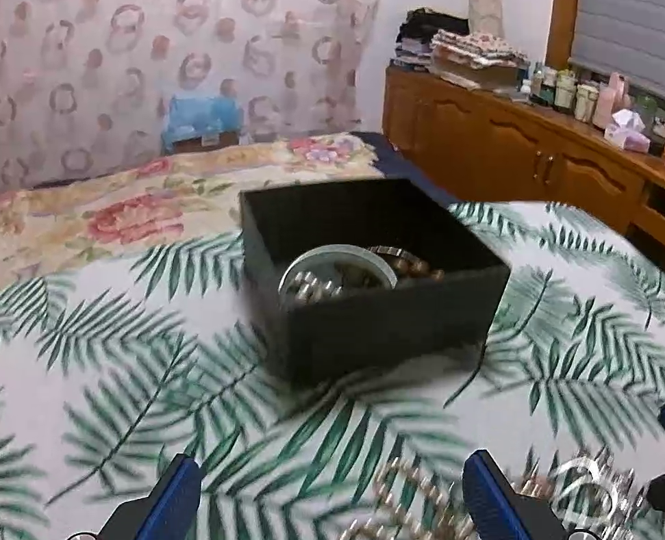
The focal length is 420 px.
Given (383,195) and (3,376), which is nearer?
(3,376)

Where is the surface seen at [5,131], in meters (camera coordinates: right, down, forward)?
(-1.513, -0.744, 1.472)

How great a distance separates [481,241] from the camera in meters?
0.241

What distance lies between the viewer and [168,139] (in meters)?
1.831

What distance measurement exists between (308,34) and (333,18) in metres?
0.155

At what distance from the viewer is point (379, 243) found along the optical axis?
12.93 inches

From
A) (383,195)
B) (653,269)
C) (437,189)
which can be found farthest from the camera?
(437,189)

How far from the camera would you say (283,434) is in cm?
19.0

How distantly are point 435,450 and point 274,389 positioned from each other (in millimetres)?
89

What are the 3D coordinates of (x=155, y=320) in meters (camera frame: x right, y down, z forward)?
(-0.114, 0.029, 0.254)

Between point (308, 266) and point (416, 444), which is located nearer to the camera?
point (416, 444)

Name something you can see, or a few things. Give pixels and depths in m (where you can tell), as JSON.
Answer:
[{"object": "pale green bangle", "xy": [334, 256]}, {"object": "wooden cabinet", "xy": [574, 157], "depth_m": 1.235}, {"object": "black open box", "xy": [389, 322], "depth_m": 0.209}, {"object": "leaf-print cloth", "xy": [60, 397], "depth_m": 0.197}, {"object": "silver chain", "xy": [587, 493]}]

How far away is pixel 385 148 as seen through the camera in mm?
1463

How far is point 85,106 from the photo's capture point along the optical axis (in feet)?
5.324

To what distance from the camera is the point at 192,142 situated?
180.0 cm

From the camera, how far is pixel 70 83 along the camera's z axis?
5.024 ft

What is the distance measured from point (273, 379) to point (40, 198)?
129.6 cm

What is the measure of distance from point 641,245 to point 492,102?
800 millimetres
